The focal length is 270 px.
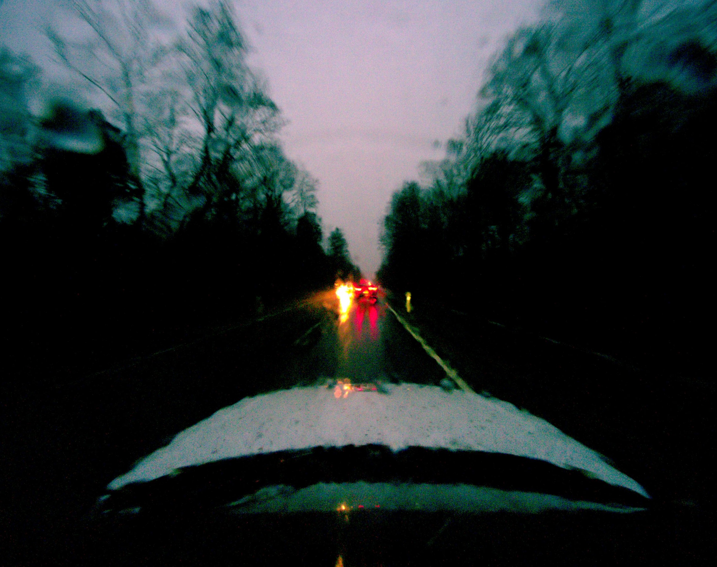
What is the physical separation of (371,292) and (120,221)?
59.9 feet

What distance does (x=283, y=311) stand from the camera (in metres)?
17.2

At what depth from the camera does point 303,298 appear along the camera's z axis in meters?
41.4

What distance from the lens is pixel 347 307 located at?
20.8 metres

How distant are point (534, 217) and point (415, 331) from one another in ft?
38.5

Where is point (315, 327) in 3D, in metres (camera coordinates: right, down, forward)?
(-1.72, 1.61, 9.60)

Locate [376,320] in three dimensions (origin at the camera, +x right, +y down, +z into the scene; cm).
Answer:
(100, 295, 2081)

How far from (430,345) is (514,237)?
42.9 feet

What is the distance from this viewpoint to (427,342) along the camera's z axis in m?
6.72

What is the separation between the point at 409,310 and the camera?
15.0 metres

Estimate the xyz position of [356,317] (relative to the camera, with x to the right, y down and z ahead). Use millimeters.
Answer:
(-544, 2722, 20927)

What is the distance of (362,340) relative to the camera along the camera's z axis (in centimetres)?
724

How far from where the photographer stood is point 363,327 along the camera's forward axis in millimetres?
20855

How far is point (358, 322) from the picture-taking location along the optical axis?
20.8 m

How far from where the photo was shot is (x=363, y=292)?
826 inches
